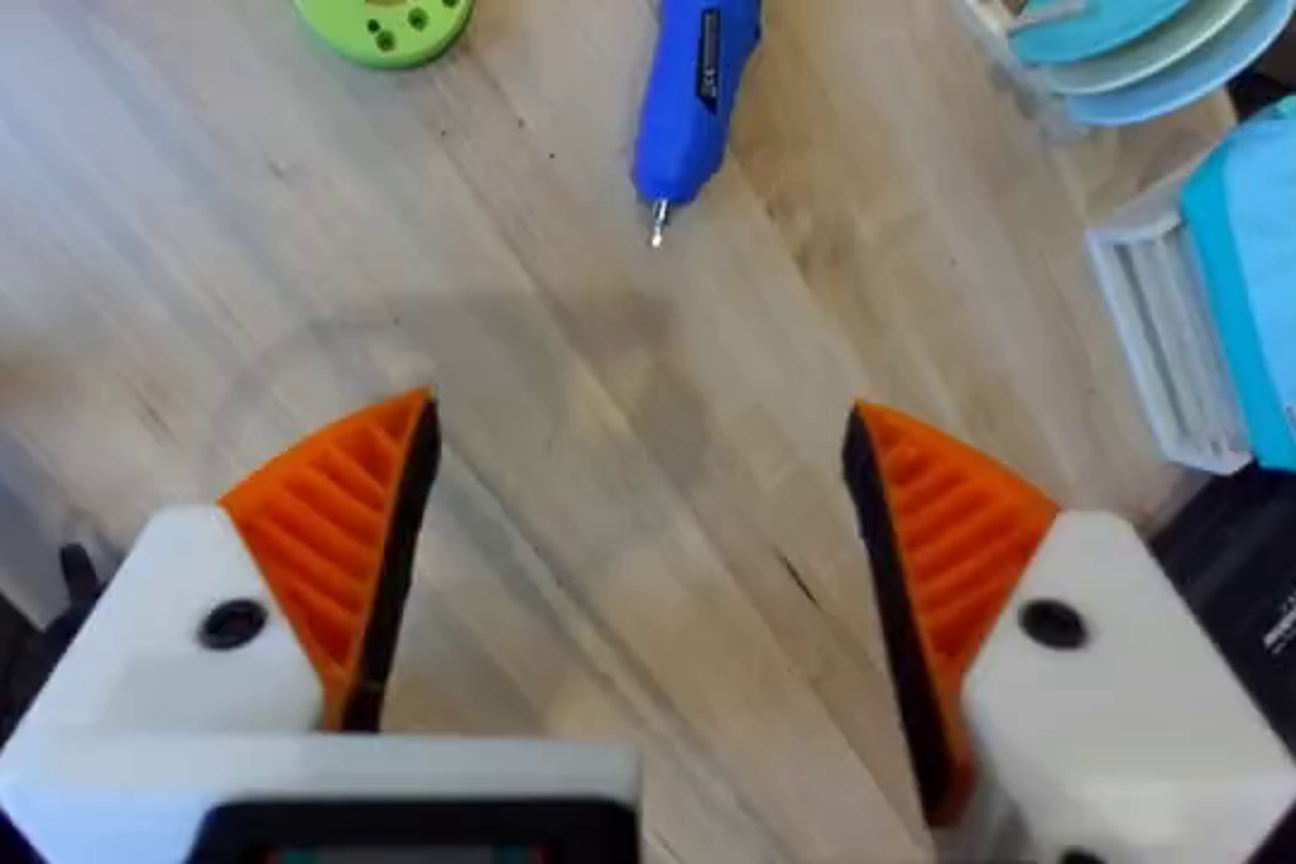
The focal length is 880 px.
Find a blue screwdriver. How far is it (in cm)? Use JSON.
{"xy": [687, 99], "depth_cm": 44.5}
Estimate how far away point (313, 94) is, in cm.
43.9
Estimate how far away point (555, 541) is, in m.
0.516
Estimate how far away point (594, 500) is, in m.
0.517
